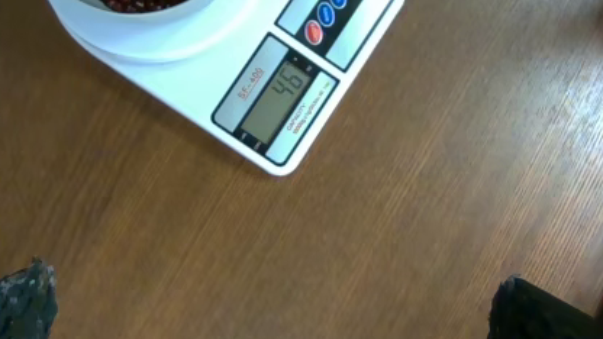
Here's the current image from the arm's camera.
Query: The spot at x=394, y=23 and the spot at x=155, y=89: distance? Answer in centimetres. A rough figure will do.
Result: 17 cm.
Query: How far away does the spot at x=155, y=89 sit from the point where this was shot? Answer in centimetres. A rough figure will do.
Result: 29 cm.
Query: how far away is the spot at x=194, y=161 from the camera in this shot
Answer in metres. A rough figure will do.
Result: 0.31 m.
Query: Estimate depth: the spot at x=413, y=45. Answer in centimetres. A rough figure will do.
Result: 32 cm.
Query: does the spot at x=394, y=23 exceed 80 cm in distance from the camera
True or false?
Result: False.
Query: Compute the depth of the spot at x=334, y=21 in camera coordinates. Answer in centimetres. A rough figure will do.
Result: 30 cm.
